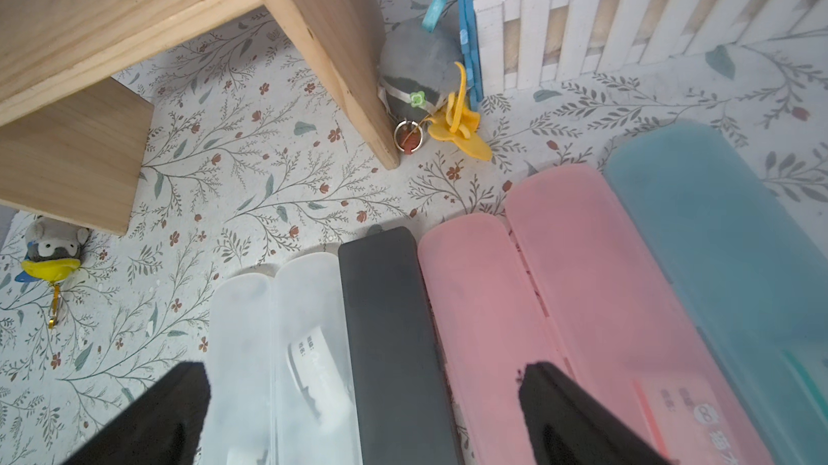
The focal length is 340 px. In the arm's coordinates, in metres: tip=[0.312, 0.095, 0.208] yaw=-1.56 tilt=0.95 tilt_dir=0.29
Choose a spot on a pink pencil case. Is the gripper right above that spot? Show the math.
Pink pencil case: at (607, 321)
Spot straight below the gripper: (459, 369)
Error right in the image ≈ 0.103 m
Error up in the image ≈ 0.030 m
Image right, in the arm's axes = (cos(yaw), sin(yaw)) = (cos(-1.56), sin(-1.56)) = (0.011, -1.000)
Image up, in the arm's axes = (-sin(yaw), cos(yaw)) = (1.000, 0.011)
Move = error right · image right + error up · image up = 0.103 · (0.011, -1.000) + 0.030 · (1.000, 0.011) = (0.031, -0.103) m
Goal = tip + move = (0.312, 0.095) + (0.031, -0.103) = (0.343, -0.008) m
Distance to move = √(0.031² + (-0.103)²) = 0.108 m
Lined up (within 0.02 m)? 0.108 ≥ 0.02, so no
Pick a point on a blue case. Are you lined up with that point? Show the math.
Blue case: at (729, 244)
Spot straight below the gripper: (459, 369)
Error right in the image ≈ 0.183 m
Error up in the image ≈ 0.072 m
Image right, in the arm's axes = (cos(yaw), sin(yaw)) = (cos(-1.56), sin(-1.56)) = (0.011, -1.000)
Image up, in the arm's axes = (-sin(yaw), cos(yaw)) = (1.000, 0.011)
Move = error right · image right + error up · image up = 0.183 · (0.011, -1.000) + 0.072 · (1.000, 0.011) = (0.074, -0.182) m
Goal = tip + move = (0.312, 0.095) + (0.074, -0.182) = (0.386, -0.087) m
Distance to move = √(0.074² + (-0.182)²) = 0.196 m
Lined up (within 0.02 m)? 0.196 ≥ 0.02, so no
